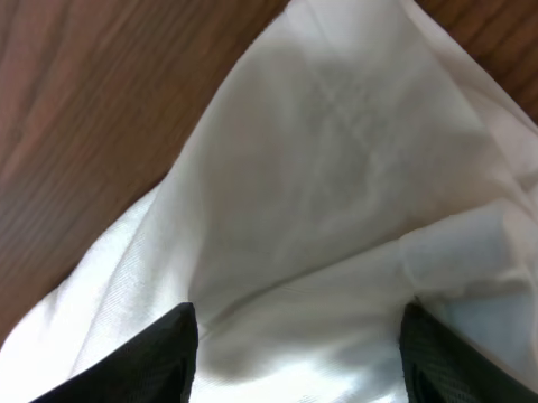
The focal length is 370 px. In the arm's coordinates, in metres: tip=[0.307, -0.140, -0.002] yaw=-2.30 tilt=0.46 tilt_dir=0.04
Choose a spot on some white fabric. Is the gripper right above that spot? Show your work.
White fabric: at (369, 189)
Where the gripper would land: (315, 315)
Error right in the image: about 0.015 m
Error up in the image: about 0.037 m
Image right, in the arm's axes = (cos(yaw), sin(yaw)) = (cos(-2.30), sin(-2.30)) = (-0.666, -0.746)
Image up, in the arm's axes = (-sin(yaw), cos(yaw)) = (0.746, -0.666)
Move = error right * image right + error up * image up = 0.015 * (-0.666, -0.746) + 0.037 * (0.746, -0.666) = (0.018, -0.036) m
Target = tip + move = (0.307, -0.140) + (0.018, -0.036) = (0.325, -0.176) m
Distance to move = sqrt(0.018^2 + (-0.036)^2) = 0.040 m
Lined up (within 0.02 m)? 0.040 >= 0.02, so no
